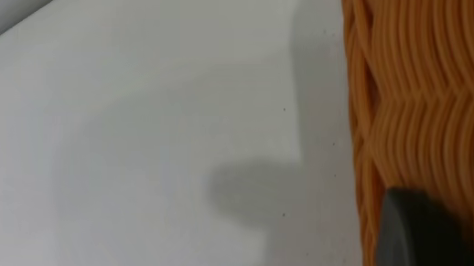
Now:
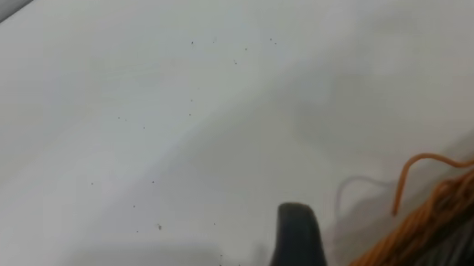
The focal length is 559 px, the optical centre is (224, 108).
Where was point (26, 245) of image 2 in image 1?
[194, 183]
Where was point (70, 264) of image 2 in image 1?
[241, 214]
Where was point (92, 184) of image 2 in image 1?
[275, 124]
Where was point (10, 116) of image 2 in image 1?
[190, 34]
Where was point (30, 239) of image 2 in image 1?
[199, 178]
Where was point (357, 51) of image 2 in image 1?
out of view
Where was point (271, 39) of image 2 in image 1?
out of view
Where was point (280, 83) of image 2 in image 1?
out of view
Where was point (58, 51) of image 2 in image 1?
out of view
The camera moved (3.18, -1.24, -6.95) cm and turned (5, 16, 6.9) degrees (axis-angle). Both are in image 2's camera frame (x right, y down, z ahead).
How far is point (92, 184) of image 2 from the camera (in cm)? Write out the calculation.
Match in image 1: (275, 124)
Lens distortion: small
With the camera's turn undone = (275, 124) rotated by (-5, -16, -6.9) degrees = (122, 177)
Parallax in x = 122 - 92 = 30 px
Pixels from centre = 122 - 224 = -102 px
Depth = (focal length × move right - pixels from centre × move ahead) / parallax = (559 × 3.18 - (-102) × (-6.95)) / 30 = (1777.62 - 708.9) / 30 = 1068.72 / 30 = 35.6 cm
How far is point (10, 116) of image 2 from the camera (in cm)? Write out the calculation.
Match in image 1: (190, 34)
Lens distortion: small
With the camera's turn undone = (190, 34) rotated by (-5, -16, -6.9) degrees = (21, 95)
Parallax in y = 95 - 116 = -21 px
Pixels from centre = 95 - 108 = -13 px
Depth = (focal length × move down - pixels from centre × move ahead) / parallax = (559 × (-1.24) - (-13) × (-6.95)) / (-21) = (-693.16 - 90.35) / (-21) = -783.51 / (-21) = 37.3 cm
